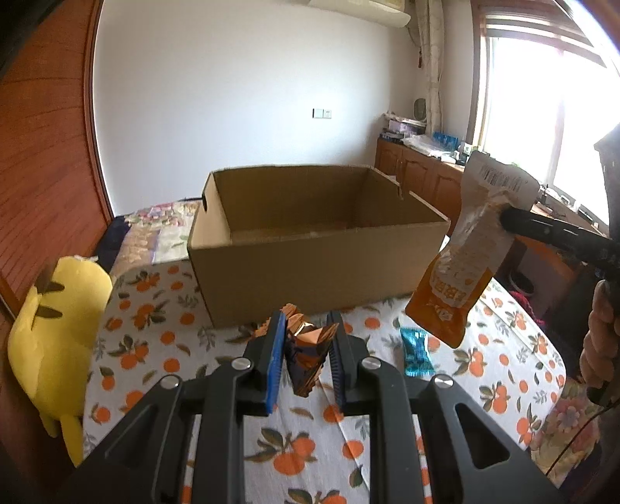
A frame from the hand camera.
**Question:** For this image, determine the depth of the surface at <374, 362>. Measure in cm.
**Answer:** 7.8 cm

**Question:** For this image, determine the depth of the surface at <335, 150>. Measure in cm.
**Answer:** 202.3 cm

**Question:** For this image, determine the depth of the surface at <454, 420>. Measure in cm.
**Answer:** 4.6 cm

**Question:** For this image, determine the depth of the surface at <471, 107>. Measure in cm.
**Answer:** 129.8 cm

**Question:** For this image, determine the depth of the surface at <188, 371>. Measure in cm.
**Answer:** 21.6 cm

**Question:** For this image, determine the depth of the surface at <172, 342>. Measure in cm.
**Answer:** 24.2 cm

